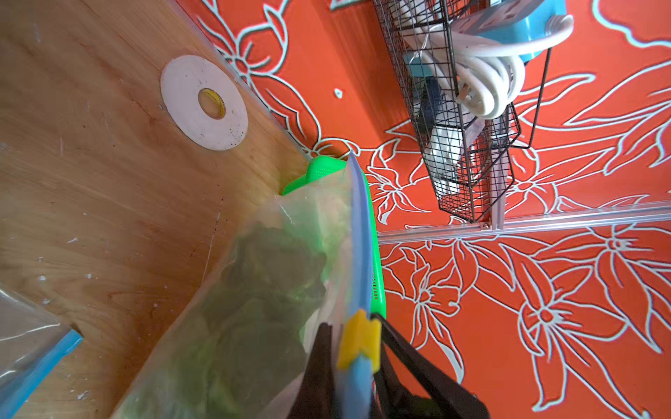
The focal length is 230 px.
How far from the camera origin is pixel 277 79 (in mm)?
424

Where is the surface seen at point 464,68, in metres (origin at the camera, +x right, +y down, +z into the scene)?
(0.105, -0.106, 0.198)

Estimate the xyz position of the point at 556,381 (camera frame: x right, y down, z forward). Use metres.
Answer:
(0.501, 0.388, 0.542)

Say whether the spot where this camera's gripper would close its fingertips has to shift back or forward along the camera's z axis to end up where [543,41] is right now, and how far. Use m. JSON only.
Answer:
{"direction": "forward", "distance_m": 0.068}

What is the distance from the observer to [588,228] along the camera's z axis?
64.7 cm

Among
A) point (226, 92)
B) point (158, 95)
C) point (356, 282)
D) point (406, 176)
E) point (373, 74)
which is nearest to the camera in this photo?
point (356, 282)

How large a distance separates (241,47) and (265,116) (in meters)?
0.106

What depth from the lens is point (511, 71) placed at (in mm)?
183

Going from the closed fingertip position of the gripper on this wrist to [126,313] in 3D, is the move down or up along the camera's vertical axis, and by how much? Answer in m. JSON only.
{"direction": "down", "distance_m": 0.052}

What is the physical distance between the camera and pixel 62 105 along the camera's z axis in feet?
0.700

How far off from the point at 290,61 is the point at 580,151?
60.0cm

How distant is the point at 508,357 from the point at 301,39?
819 millimetres

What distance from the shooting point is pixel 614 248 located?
604mm

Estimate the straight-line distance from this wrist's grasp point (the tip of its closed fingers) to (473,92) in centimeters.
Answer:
21.1

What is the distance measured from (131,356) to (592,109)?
72.8 cm

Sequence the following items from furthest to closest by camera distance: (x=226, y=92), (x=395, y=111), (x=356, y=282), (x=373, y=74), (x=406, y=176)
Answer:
1. (x=406, y=176)
2. (x=395, y=111)
3. (x=373, y=74)
4. (x=226, y=92)
5. (x=356, y=282)

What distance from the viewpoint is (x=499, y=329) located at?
2.085 feet

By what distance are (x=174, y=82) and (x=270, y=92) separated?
176mm

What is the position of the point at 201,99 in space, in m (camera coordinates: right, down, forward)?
(-0.195, -0.136, 0.330)

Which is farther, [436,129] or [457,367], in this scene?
[457,367]

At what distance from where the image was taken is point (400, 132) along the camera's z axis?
0.496 metres

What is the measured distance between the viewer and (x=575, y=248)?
63.9cm

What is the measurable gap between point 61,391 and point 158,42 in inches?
13.70

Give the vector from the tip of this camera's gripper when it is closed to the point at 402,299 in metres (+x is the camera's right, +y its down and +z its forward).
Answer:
(0.213, 0.256, 0.698)

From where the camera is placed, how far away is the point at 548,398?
1.759 feet

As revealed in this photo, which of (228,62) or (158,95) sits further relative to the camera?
(228,62)

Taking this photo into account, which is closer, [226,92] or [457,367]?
[226,92]
